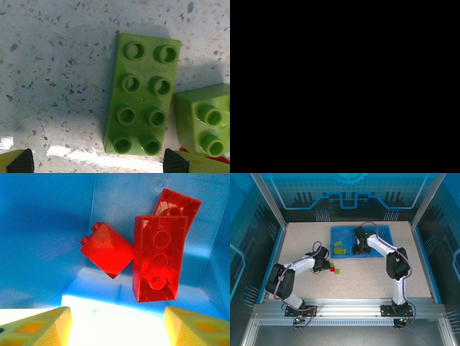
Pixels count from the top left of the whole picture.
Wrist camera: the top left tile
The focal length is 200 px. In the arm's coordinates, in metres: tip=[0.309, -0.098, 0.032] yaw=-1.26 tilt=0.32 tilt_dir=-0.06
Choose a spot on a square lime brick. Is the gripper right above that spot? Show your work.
Square lime brick: pixel (215, 121)
Where the gripper would land: (94, 140)
Offset right in the image ≈ 0.057 m
Offset up in the image ≈ 0.017 m
Image right, in the arm's axes = (cos(yaw), sin(yaw)) = (cos(-1.26), sin(-1.26)) = (0.306, -0.952)
Image up, in the arm's axes = (-sin(yaw), cos(yaw)) = (0.952, 0.306)
Move = offset right × image right + offset up × image up = 0.057 × (0.306, -0.952) + 0.017 × (0.952, 0.306) = (0.034, -0.049) m
Target = tip + move = (0.309, -0.098) + (0.034, -0.049) = (0.343, -0.147) m
Length of the move = √(0.034² + (-0.049)²) = 0.060 m
Lined up (within 0.02 m)? 0.060 ≥ 0.02, so no
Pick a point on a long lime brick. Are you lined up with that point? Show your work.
Long lime brick: pixel (142, 100)
Where the gripper would land: (94, 140)
Offset right in the image ≈ 0.024 m
Offset up in the image ≈ 0.026 m
Image right, in the arm's axes = (cos(yaw), sin(yaw)) = (cos(-1.26), sin(-1.26)) = (0.306, -0.952)
Image up, in the arm's axes = (-sin(yaw), cos(yaw)) = (0.952, 0.306)
Move = offset right × image right + offset up × image up = 0.024 × (0.306, -0.952) + 0.026 × (0.952, 0.306) = (0.032, -0.015) m
Target = tip + move = (0.309, -0.098) + (0.032, -0.015) = (0.341, -0.113) m
Length of the move = √(0.032² + (-0.015)²) = 0.035 m
Lined up (within 0.02 m)? 0.035 ≥ 0.02, so no
